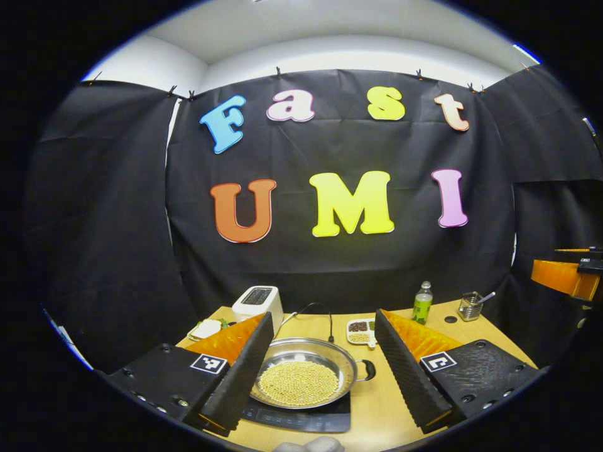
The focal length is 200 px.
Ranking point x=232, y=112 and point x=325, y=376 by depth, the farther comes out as point x=232, y=112.
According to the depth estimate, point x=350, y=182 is 80.0 cm from the camera.
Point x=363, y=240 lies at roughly 78.8 cm from the camera.
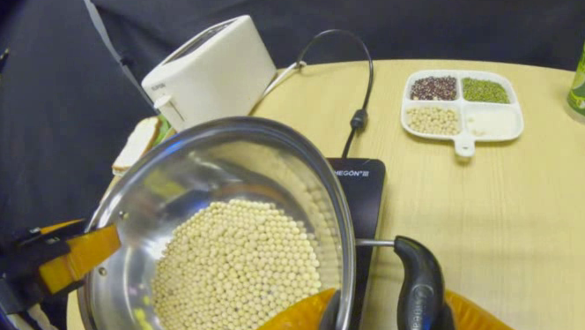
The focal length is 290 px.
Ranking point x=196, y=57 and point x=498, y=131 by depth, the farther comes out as point x=196, y=57.
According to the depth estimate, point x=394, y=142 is 33.4 cm from the camera.
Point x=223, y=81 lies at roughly 41.5 cm from the camera.
